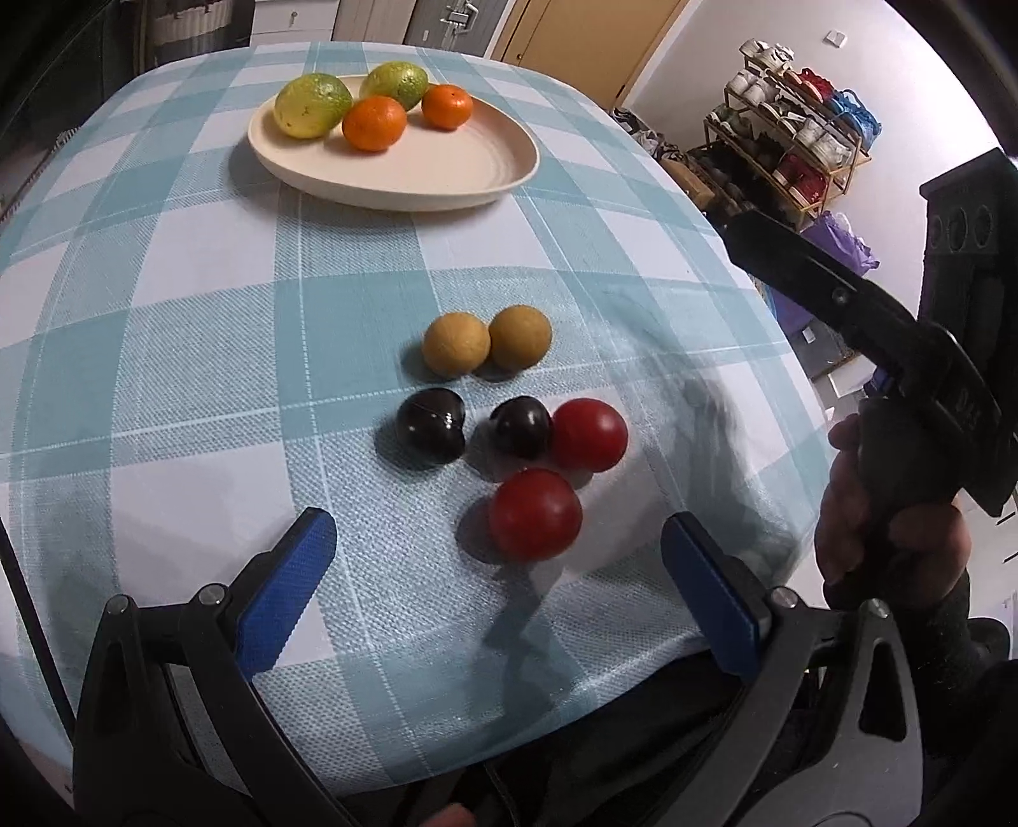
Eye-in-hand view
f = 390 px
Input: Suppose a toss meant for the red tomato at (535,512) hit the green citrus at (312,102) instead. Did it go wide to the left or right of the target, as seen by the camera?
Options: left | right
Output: left
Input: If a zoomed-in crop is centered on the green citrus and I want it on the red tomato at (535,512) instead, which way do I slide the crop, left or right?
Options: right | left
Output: right
